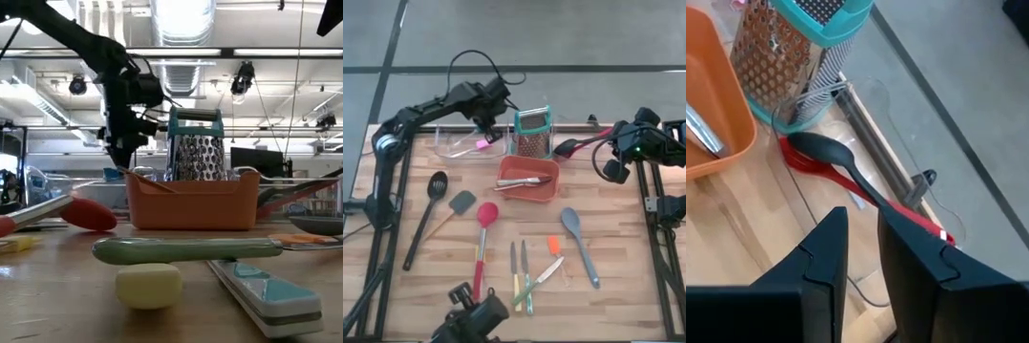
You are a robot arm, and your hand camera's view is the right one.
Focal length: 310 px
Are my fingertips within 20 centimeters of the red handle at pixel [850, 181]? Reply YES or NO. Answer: NO
